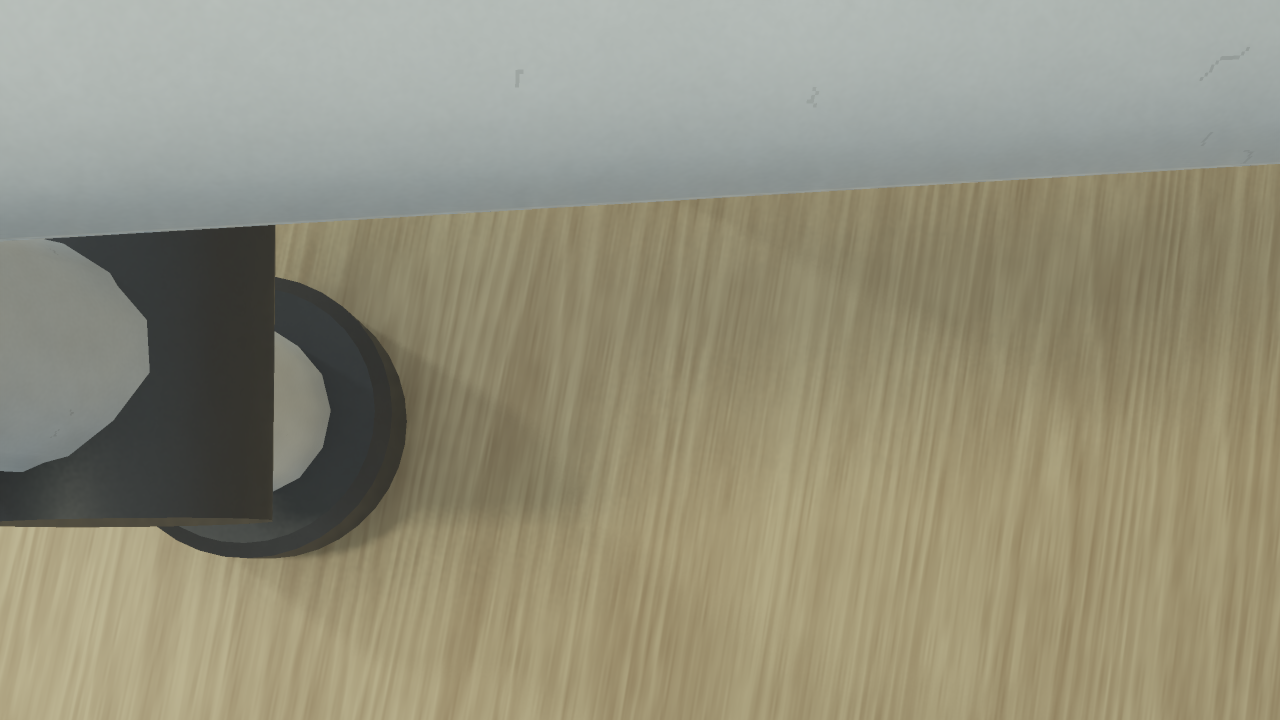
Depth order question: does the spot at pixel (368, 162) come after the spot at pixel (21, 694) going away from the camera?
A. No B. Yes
A.
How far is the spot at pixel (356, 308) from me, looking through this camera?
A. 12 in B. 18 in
B.
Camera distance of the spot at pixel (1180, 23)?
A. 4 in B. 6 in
B.
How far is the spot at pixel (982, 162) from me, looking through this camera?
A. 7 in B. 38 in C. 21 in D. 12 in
A.
